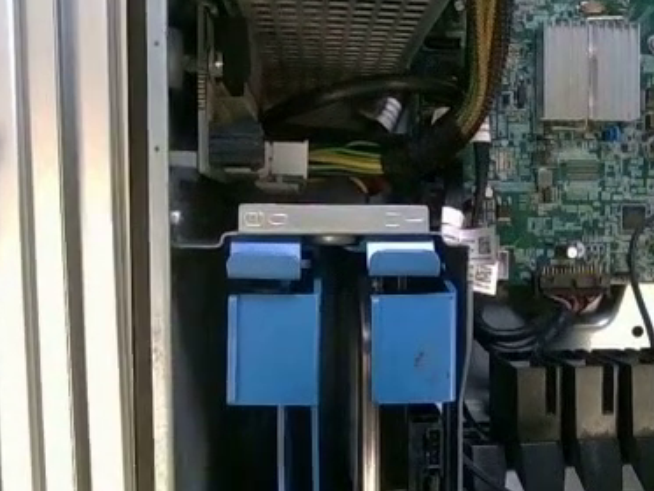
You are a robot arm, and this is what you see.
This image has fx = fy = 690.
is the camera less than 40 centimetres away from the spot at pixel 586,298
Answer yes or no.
yes
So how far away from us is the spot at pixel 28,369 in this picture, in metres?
Somewhere near 0.318 metres.
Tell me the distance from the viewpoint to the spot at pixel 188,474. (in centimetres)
Approximately 18.0 centimetres.
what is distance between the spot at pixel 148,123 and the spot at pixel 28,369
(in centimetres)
The distance is about 21.4 centimetres.
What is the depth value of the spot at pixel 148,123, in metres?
Roughly 0.144 metres from the viewpoint.
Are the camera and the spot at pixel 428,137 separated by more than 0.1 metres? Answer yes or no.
yes
